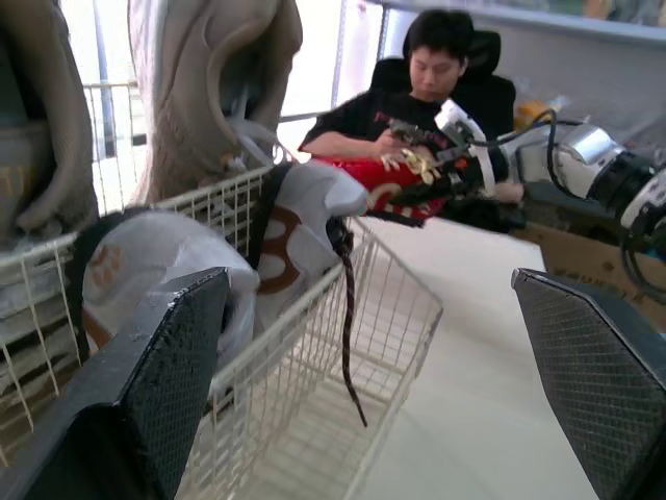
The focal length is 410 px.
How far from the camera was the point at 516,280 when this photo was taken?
3.97 inches

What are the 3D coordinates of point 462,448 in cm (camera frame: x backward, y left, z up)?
(-33.3, -10.7, -16.5)

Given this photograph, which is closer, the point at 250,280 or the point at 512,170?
the point at 250,280

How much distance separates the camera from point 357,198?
0.268 meters

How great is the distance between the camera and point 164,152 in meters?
0.236

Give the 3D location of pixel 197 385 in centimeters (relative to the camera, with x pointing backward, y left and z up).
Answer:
(-8.1, 2.7, -2.7)

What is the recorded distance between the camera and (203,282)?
0.285 feet

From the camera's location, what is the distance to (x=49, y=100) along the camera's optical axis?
0.489 feet

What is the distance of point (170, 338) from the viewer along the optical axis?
69mm

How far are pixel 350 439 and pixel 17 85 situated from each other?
302 millimetres

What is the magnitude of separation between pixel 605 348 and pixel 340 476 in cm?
27.4

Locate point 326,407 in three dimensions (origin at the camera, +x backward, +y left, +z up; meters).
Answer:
(-0.345, 0.005, -0.135)

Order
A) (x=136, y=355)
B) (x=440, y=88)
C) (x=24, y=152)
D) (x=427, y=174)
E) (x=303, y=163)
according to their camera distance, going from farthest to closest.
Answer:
(x=440, y=88) > (x=427, y=174) > (x=303, y=163) > (x=24, y=152) > (x=136, y=355)

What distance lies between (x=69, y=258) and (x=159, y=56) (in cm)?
12.6

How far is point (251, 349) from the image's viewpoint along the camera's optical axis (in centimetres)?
18.1

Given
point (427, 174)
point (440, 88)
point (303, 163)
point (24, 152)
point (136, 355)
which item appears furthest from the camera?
point (440, 88)

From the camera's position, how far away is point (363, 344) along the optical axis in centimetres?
42.2

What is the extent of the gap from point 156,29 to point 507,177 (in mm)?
403

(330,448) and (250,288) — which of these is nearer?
(250,288)

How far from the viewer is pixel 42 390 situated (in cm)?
18.8

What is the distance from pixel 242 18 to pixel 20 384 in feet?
0.660

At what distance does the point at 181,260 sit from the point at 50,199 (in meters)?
0.055

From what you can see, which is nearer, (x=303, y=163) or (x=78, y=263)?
(x=78, y=263)
